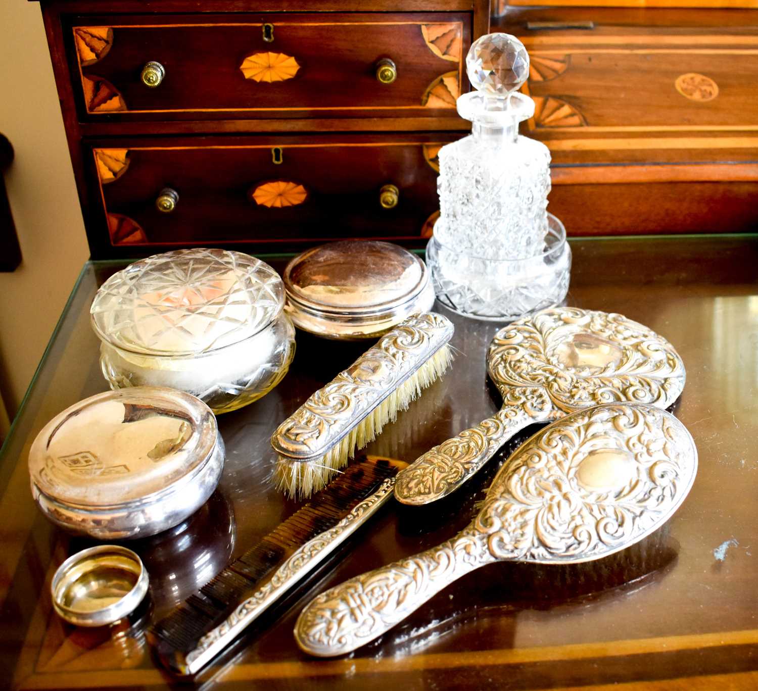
Relative to the camera, is the cut glass perfume bottle at (497, 199) farther off than point (358, 459)? (yes/no) Answer: Yes.
Could you figure out which of point (755, 580) and the faceted glass stopper at (497, 63) is farther away? Answer: The faceted glass stopper at (497, 63).
Report the depth value at the cut glass powder jar at (195, 326). (Unit: mm) Answer: About 680 millimeters.
As seen in the photo, which lies farther from the camera: point (33, 128) or point (616, 22)? Answer: Point (33, 128).
